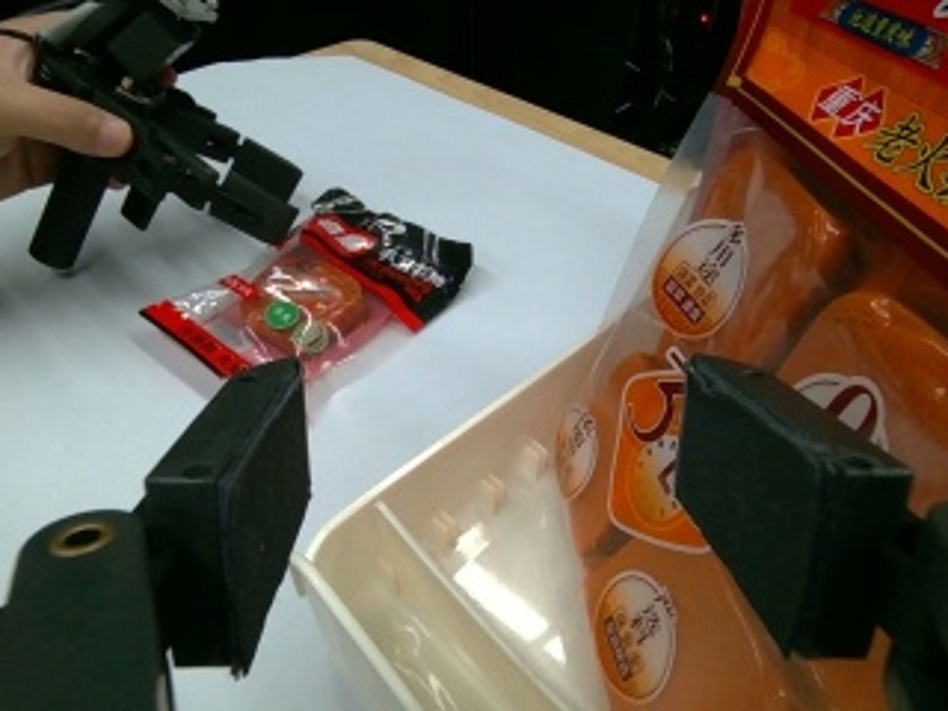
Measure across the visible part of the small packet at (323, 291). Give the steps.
True size ~ 14.1 cm
Edge pixels: (207, 366), (422, 228)
Size in pixels = sqrt((422 - 207)**2 + (366 - 228)**2) = 255 px
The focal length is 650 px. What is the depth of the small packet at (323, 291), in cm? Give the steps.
Depth = focal length * true size / size in pixels = 650 * 14.1 / 255 = 35.9 cm
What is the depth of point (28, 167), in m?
0.329
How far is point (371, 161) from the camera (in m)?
0.473
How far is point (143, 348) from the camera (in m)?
0.328
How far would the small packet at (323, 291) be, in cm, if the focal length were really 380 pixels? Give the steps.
Depth = focal length * true size / size in pixels = 380 * 14.1 / 255 = 21.0 cm
